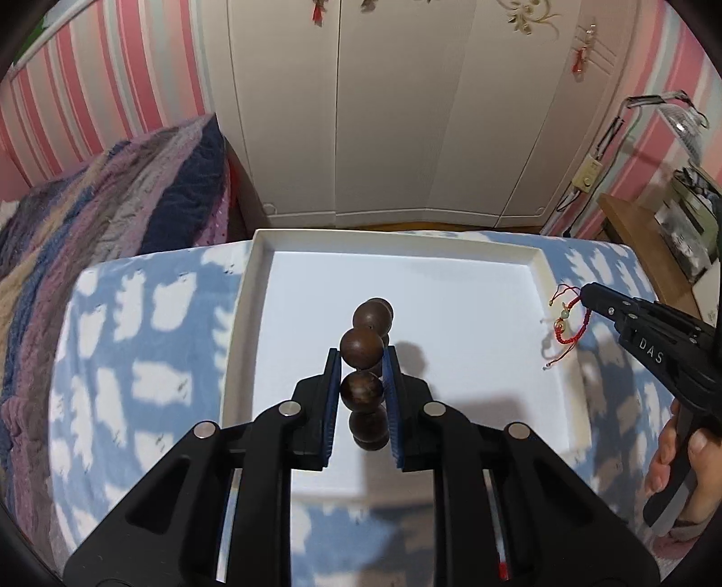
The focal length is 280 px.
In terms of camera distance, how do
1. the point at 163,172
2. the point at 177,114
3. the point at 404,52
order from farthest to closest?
the point at 177,114 > the point at 163,172 > the point at 404,52

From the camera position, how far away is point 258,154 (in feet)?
2.847

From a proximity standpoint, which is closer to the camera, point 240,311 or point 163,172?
point 240,311

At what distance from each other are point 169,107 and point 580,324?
6.128 ft

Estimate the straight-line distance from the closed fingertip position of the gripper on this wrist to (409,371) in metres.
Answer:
0.124

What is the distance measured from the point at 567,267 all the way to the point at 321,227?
1047 mm

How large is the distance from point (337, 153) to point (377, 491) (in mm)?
987

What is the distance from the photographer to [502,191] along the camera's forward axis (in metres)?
1.113

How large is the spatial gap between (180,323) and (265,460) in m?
0.245

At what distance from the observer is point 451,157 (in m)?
0.973

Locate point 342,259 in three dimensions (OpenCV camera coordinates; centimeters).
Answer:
(-2.0, -3.1, 29.5)

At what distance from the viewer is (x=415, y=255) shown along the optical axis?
0.304 metres

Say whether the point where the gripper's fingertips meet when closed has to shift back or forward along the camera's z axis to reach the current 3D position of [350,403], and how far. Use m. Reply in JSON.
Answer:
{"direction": "back", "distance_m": 0.021}

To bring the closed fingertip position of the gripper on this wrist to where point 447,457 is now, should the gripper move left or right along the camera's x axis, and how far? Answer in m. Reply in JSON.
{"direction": "right", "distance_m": 0.021}

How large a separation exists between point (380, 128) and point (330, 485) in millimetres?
982

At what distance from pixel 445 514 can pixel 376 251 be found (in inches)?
10.67

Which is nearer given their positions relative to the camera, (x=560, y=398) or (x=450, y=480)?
(x=450, y=480)

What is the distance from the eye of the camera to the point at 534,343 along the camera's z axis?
262 mm

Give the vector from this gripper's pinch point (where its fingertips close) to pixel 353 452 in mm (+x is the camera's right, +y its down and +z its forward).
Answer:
(-6, 99, 69)

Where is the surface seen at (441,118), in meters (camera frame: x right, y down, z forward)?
(0.285, -0.601, 0.827)

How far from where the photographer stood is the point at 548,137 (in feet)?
2.789

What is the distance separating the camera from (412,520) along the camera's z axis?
17.0cm

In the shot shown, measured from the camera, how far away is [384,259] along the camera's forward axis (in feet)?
0.985

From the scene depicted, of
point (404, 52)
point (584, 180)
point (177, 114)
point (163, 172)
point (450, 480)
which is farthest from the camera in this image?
point (177, 114)

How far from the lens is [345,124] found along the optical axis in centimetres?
82.2

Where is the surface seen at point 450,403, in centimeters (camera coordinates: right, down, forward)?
(8.1, 10.4, 22.6)
